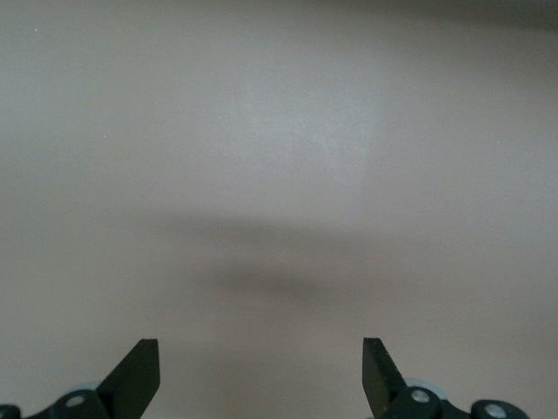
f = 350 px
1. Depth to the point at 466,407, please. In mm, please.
531 millimetres
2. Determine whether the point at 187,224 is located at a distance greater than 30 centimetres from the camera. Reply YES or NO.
YES
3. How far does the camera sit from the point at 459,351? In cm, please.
52.4 centimetres
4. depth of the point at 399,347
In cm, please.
52.5 centimetres
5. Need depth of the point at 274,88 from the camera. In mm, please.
487 millimetres
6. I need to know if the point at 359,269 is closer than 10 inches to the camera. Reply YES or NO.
NO
